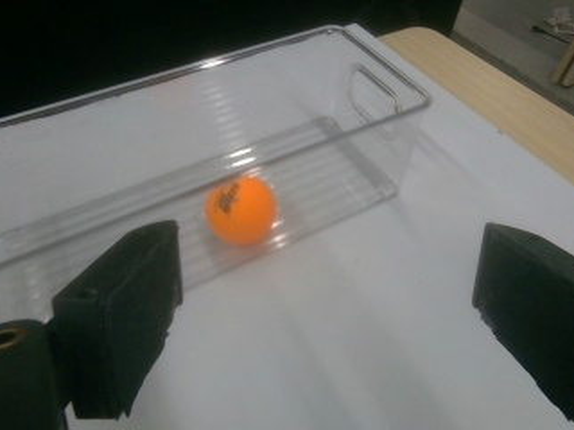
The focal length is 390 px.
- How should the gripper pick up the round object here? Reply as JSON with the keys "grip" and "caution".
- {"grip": "close gently around its middle from above", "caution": "it can roll away or dent if squeezed hard, and the container's walls are close by"}
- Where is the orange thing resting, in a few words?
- Inside the clear plastic container
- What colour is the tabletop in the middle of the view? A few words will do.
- White or pale grey
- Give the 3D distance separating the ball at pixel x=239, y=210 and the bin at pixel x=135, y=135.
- Approximately 9.2 cm.
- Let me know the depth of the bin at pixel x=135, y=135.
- The bin at pixel x=135, y=135 sits about 24.1 cm away.
